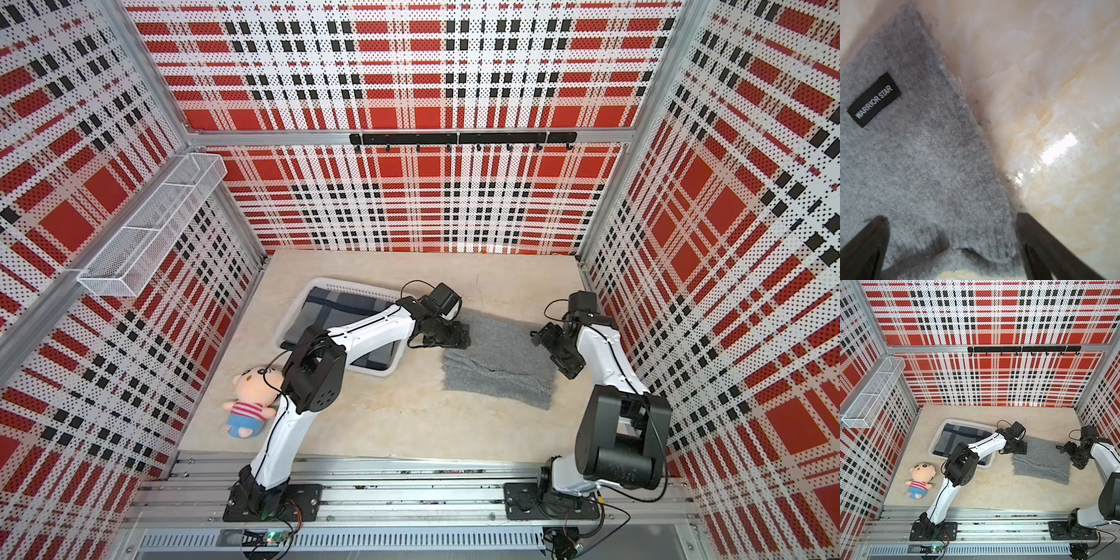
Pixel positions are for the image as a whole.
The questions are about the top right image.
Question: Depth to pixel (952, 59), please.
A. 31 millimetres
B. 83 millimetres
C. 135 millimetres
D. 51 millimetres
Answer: C

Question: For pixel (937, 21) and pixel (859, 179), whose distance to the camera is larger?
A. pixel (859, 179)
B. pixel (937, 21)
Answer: A

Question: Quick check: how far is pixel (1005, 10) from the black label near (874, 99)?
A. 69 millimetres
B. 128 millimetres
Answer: B

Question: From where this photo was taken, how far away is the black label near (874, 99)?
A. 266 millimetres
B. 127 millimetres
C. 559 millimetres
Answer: B

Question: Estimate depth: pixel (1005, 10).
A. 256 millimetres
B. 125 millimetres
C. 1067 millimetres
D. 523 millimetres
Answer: B

